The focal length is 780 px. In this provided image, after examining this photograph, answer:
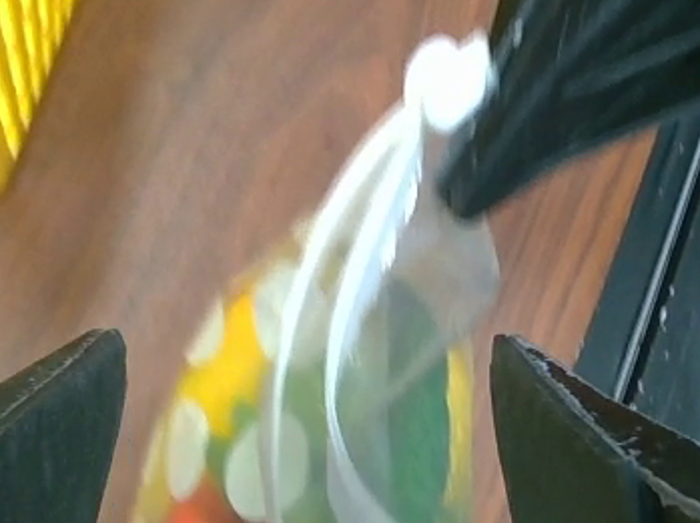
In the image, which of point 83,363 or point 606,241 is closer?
point 83,363

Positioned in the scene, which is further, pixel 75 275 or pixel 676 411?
pixel 676 411

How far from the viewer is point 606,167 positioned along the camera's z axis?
1.477 feet

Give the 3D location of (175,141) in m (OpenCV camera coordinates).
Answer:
(-0.086, -0.060, 0.385)

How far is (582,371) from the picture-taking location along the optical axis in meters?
0.42

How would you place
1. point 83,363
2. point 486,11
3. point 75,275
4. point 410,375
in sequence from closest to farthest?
point 83,363, point 410,375, point 75,275, point 486,11

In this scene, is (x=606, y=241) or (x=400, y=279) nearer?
(x=400, y=279)

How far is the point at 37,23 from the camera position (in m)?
0.28

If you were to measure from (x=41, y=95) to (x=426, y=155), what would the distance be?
26.4 centimetres

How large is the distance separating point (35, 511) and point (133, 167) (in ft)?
0.95

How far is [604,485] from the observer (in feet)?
0.30

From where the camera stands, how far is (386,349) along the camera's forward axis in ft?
0.58

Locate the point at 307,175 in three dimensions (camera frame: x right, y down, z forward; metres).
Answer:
(-0.022, -0.044, 0.400)

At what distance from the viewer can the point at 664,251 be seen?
1.476 ft

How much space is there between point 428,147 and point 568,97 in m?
0.03

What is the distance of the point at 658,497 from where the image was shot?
0.08m

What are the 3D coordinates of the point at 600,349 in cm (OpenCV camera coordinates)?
(13.6, 4.7, 42.6)

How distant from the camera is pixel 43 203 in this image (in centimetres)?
36.2

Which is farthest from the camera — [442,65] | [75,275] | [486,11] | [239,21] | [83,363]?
[486,11]

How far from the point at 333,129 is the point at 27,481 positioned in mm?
324

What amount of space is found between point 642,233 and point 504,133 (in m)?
0.31

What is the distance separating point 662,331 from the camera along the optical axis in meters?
0.43
